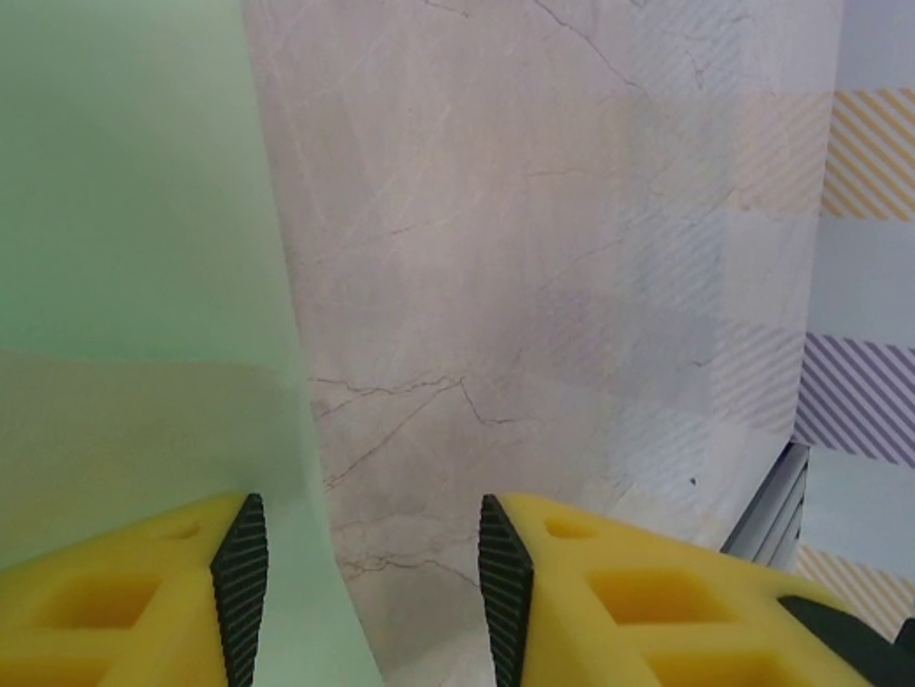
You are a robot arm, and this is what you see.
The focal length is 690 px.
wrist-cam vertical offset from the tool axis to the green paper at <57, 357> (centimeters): up 3
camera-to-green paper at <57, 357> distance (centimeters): 8
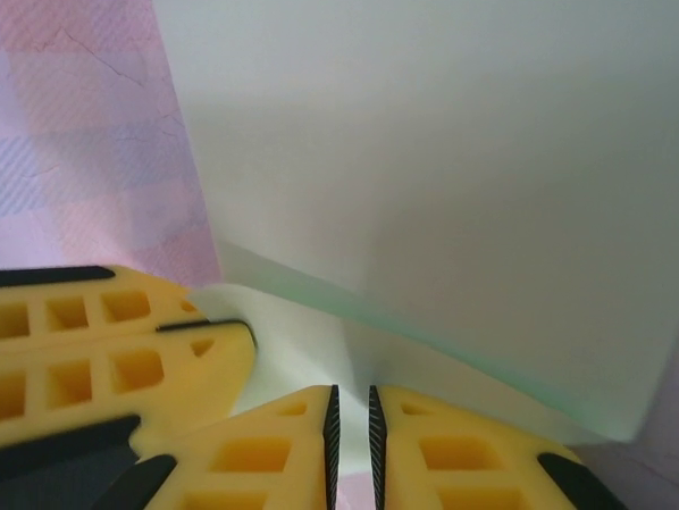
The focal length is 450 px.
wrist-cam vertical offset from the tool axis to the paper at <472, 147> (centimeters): up 6
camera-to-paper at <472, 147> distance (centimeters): 6
